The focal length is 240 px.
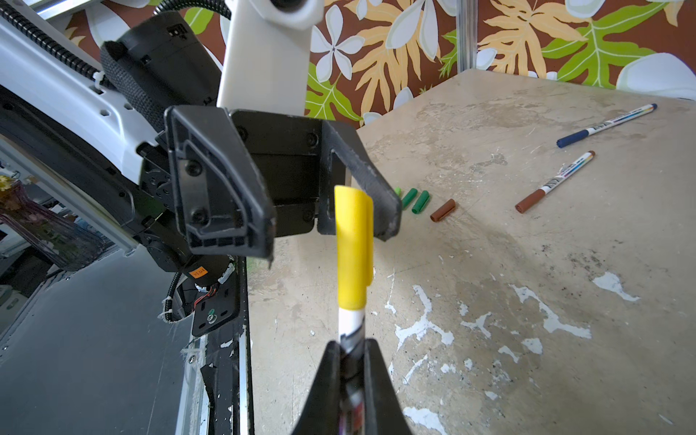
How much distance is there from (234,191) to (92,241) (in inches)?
34.82

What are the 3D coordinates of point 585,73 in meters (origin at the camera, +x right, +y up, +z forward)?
(0.475, 0.267, 0.488)

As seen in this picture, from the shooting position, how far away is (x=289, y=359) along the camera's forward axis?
29.3 centimetres

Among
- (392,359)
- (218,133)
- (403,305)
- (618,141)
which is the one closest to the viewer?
(218,133)

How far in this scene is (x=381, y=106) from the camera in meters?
0.711

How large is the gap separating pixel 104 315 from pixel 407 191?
61.2cm

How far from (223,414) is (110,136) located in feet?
0.952

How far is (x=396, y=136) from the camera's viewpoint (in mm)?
568

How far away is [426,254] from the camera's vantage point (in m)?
0.328

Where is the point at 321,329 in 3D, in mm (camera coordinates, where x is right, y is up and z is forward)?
(-32, -133, 306)

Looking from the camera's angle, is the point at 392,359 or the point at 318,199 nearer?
the point at 318,199

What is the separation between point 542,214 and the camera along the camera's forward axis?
1.020ft

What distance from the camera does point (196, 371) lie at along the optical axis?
32.0cm

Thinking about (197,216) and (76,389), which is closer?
(197,216)

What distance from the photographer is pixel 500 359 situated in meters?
0.226

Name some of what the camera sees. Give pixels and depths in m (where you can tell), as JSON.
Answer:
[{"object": "light green cap", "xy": [398, 192]}, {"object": "brown cap", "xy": [443, 210], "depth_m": 0.358}, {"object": "table", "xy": [527, 264], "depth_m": 0.275}]

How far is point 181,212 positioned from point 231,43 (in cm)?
8.3

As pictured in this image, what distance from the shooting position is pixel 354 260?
8.7 cm
